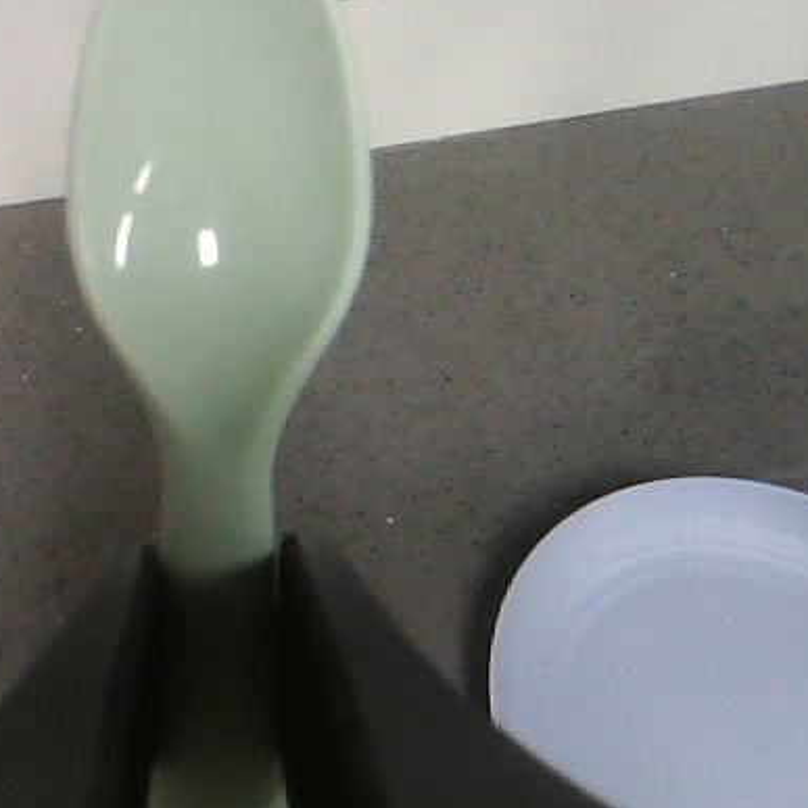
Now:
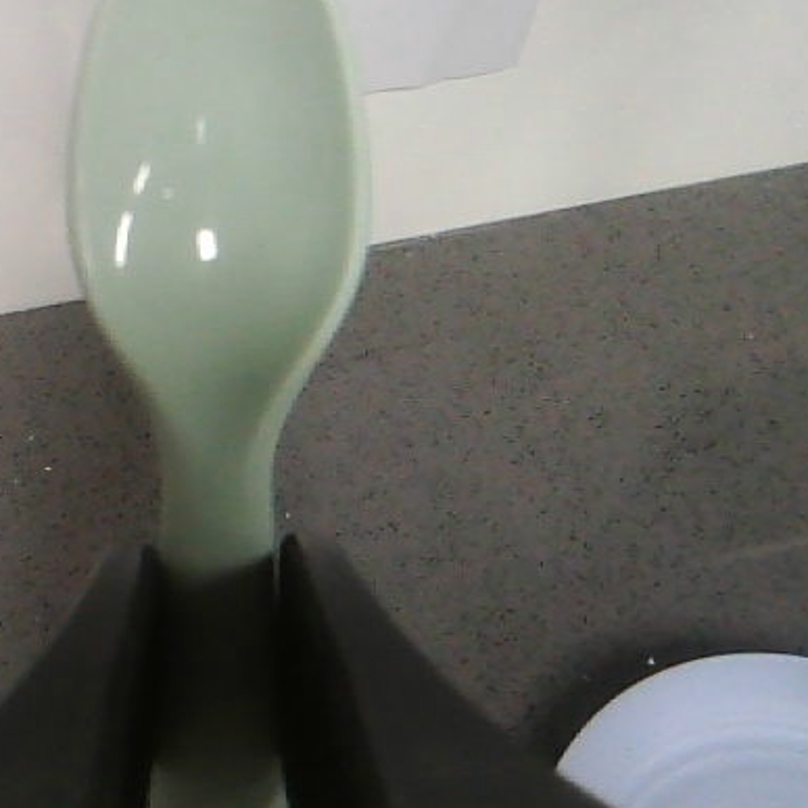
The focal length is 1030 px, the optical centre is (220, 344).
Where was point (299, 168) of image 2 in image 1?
moved
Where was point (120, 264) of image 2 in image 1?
moved
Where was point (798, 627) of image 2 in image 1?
[753, 469]
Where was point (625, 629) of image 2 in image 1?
[595, 468]
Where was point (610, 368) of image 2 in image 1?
[594, 255]
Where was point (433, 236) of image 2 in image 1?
[436, 141]
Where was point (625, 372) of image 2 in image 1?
[607, 259]
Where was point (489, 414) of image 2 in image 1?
[481, 291]
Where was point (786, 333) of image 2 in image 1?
[758, 228]
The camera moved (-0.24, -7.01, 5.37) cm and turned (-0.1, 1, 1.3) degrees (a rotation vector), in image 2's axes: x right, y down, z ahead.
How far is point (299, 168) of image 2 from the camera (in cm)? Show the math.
In image 1: it moved, so can't triangulate
Depth ~ 10.8 cm
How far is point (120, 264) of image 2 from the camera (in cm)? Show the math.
In image 1: it moved, so can't triangulate
Depth ~ 10.7 cm
